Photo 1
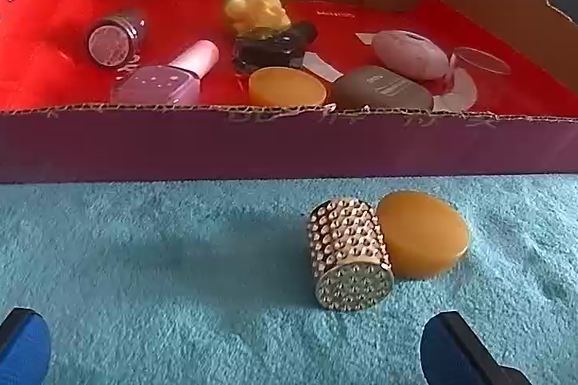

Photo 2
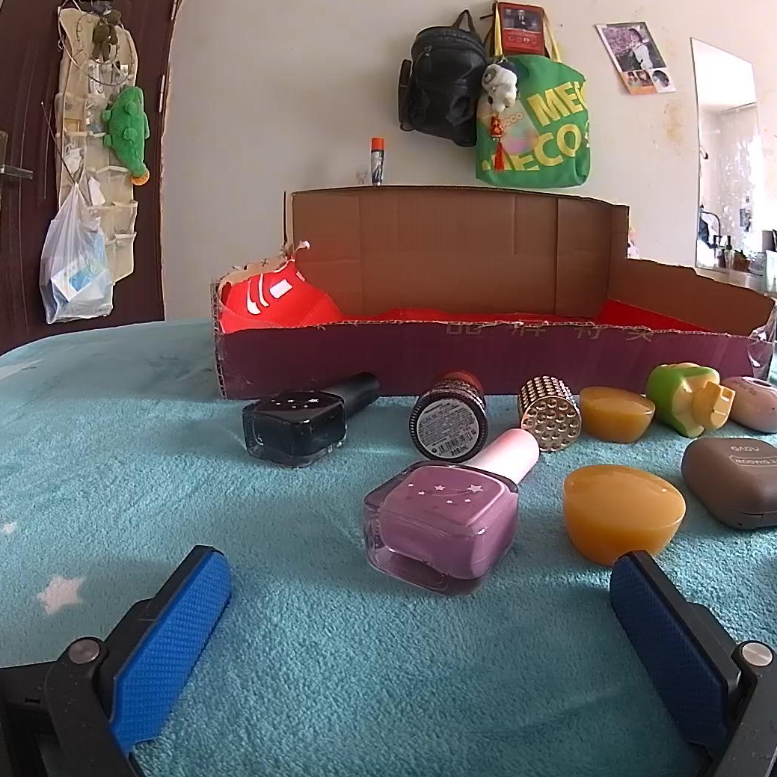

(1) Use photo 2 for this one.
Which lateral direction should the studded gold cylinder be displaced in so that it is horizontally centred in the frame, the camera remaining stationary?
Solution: left
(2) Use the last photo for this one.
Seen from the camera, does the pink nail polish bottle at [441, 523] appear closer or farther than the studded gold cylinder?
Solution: closer
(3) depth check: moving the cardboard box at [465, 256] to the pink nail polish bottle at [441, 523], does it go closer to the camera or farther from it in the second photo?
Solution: closer
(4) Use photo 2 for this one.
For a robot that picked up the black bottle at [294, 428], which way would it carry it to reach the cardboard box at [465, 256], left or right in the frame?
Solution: right
